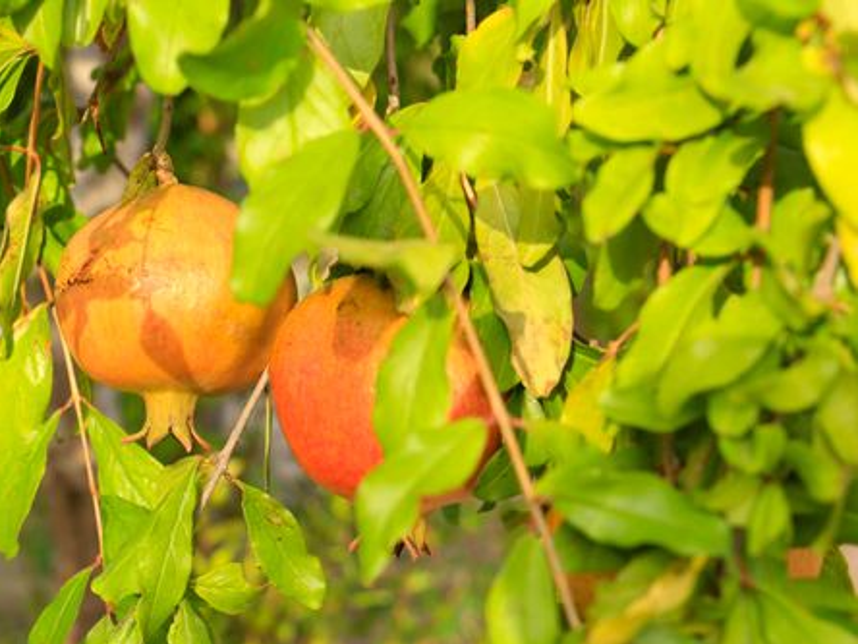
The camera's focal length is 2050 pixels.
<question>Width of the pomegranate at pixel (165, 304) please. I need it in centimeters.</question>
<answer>8.2</answer>
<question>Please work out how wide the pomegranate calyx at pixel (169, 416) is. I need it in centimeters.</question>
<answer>2.3</answer>
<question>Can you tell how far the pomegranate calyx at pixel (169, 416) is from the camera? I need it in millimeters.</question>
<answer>728</answer>
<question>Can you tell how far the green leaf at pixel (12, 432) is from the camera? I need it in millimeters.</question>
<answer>741</answer>
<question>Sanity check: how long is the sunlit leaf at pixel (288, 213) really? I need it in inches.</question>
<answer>2.1</answer>
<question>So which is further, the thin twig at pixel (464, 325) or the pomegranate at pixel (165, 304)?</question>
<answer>pomegranate</answer>
